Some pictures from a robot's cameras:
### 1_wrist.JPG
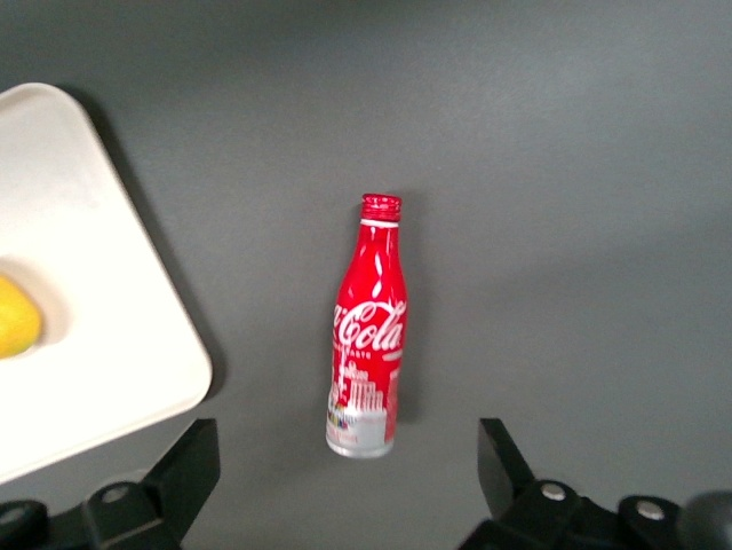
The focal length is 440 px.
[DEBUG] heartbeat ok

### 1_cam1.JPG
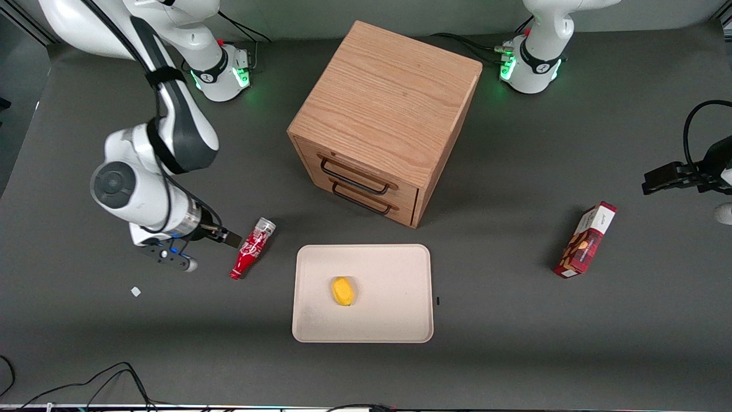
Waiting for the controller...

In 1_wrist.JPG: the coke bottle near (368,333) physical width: 0.051 m.
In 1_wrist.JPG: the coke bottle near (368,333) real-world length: 0.187 m.
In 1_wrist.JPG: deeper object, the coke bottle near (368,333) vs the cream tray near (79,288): The cream tray.
